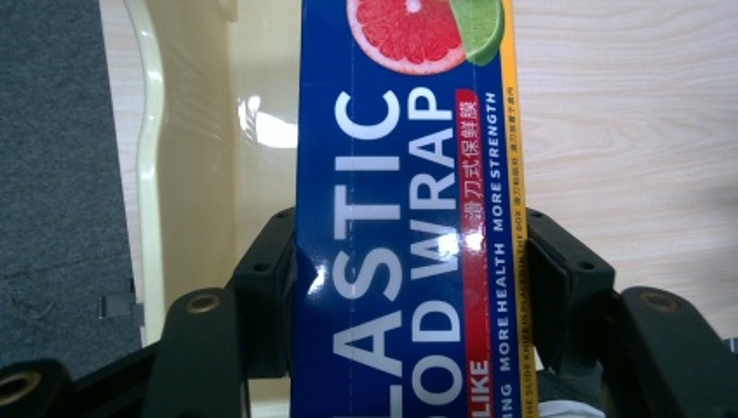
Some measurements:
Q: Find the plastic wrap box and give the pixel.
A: [404, 242]
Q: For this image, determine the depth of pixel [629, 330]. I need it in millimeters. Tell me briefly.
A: Looks like 62 millimetres.
